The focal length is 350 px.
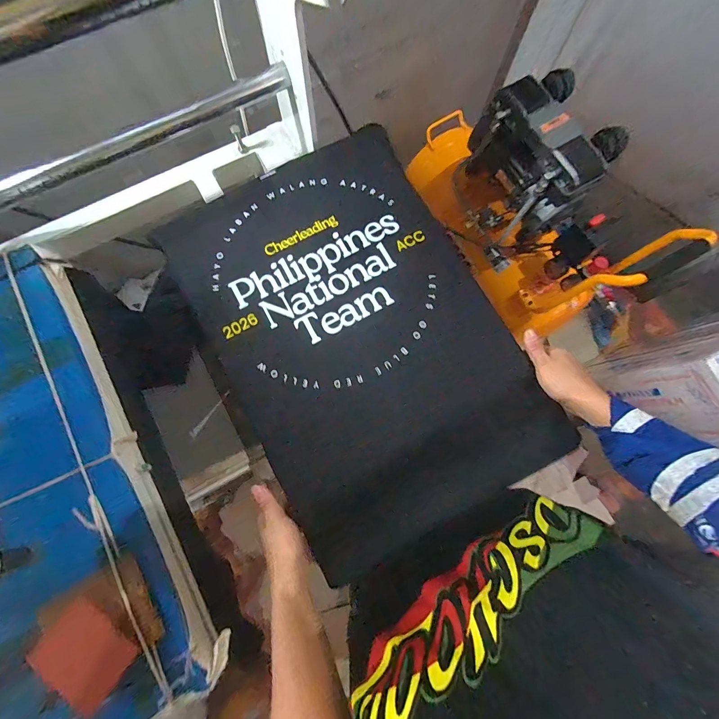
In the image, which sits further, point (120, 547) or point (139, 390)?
point (139, 390)

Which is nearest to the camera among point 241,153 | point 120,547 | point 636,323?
point 120,547

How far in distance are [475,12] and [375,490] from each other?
1.339 m

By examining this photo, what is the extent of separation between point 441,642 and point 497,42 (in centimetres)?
143.4

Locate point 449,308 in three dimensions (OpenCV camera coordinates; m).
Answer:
(0.135, -0.077, 0.518)

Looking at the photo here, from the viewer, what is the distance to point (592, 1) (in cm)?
86.2

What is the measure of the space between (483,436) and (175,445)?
467 mm

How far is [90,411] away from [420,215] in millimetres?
538

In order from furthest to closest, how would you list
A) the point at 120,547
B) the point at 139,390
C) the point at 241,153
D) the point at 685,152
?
the point at 685,152, the point at 241,153, the point at 139,390, the point at 120,547

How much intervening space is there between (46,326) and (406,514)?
54.3 centimetres

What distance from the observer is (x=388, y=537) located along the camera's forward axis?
46.0 centimetres

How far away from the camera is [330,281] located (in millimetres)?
525

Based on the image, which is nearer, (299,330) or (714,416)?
(299,330)

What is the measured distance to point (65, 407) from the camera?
0.428 m

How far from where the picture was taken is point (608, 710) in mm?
165

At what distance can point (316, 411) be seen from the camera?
1.606ft

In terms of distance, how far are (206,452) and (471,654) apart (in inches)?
18.11

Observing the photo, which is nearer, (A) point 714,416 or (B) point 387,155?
(B) point 387,155

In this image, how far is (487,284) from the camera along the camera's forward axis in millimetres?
997

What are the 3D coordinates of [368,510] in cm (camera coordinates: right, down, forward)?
(1.3, 20.5, 47.0)

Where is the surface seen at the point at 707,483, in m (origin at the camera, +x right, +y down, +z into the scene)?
(0.346, 0.123, 0.344)

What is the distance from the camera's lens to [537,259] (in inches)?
35.20

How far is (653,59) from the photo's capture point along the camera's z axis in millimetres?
887
